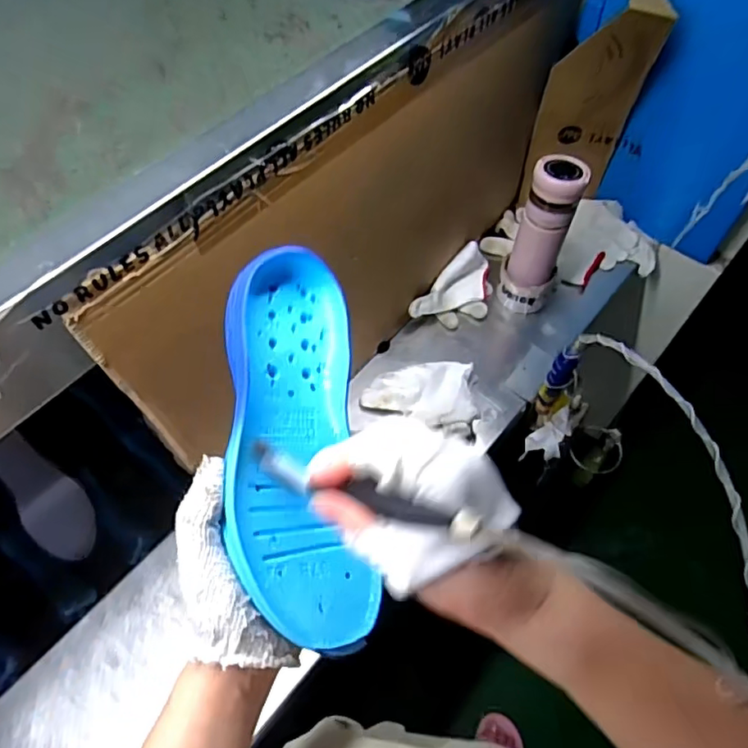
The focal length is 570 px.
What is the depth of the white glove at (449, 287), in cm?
88.1
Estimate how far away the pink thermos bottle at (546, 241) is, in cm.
81.3
